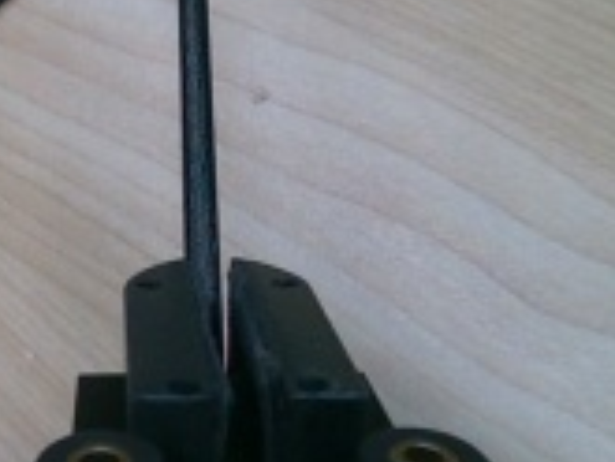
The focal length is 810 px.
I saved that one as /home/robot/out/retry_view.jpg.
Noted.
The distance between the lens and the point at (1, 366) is 14.9 centimeters.
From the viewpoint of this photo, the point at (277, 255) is 16.3 centimeters away.
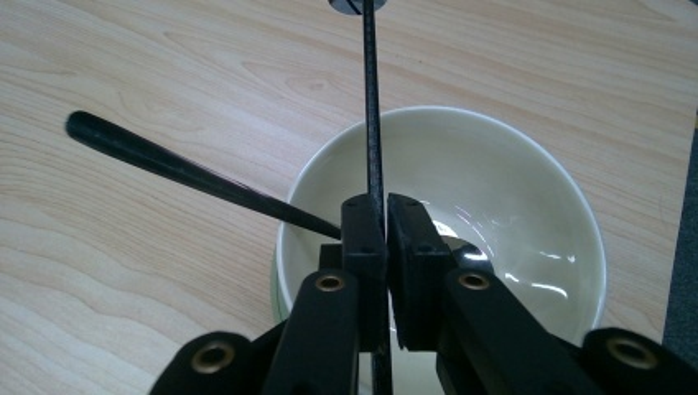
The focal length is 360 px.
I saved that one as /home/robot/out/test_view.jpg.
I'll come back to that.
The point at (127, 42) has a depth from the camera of 28.2 centimeters.
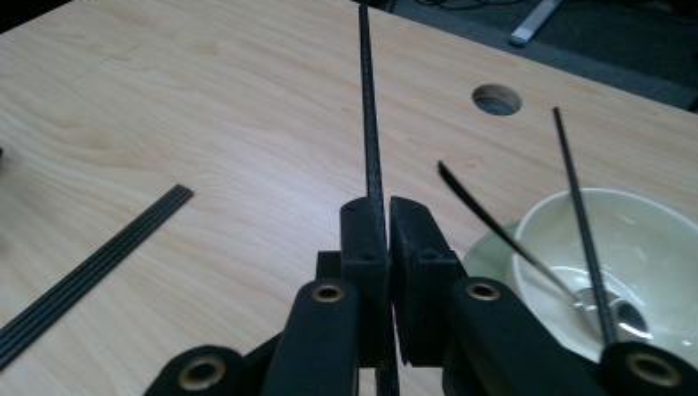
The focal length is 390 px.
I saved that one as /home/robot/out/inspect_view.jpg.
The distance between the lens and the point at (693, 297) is 22.3 centimeters.
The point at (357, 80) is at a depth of 41.2 centimeters.
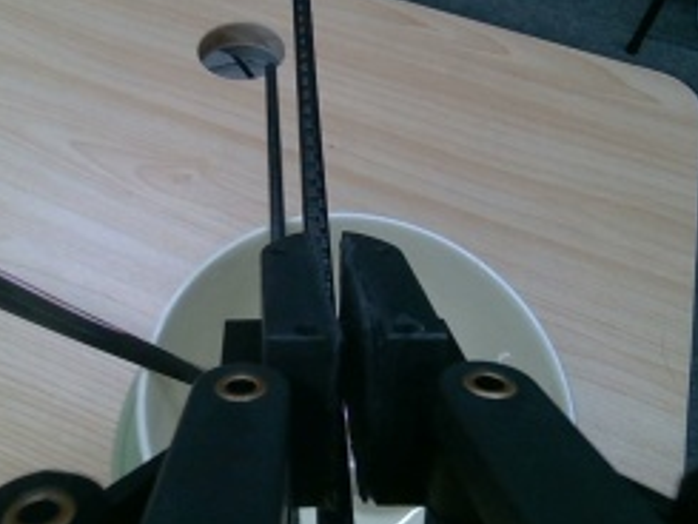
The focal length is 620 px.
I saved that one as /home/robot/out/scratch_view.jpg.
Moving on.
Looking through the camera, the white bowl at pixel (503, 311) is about 20.2 centimeters away.
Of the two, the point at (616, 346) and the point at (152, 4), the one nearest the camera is the point at (616, 346).
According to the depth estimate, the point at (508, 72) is 36.1 centimeters from the camera.
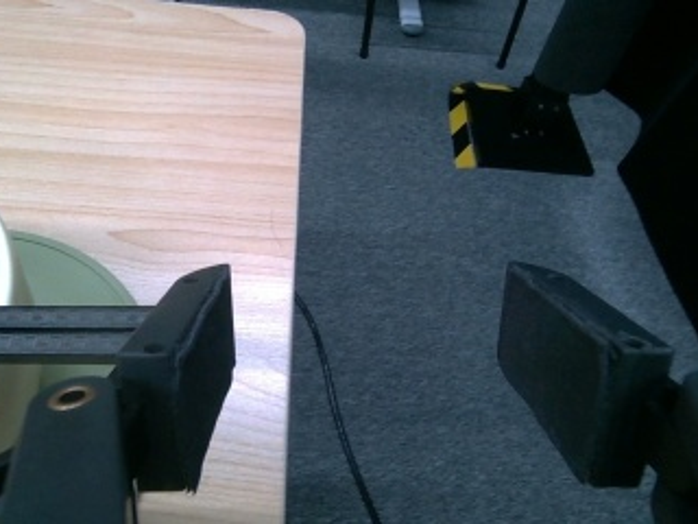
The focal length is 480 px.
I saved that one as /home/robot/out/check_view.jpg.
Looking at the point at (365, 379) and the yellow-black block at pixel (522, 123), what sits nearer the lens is the point at (365, 379).
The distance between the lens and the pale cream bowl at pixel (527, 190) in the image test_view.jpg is 15.8 centimeters.
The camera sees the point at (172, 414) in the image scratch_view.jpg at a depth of 17.9 centimeters.
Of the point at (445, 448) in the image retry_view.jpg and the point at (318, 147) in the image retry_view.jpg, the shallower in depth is the point at (445, 448) in the image retry_view.jpg.
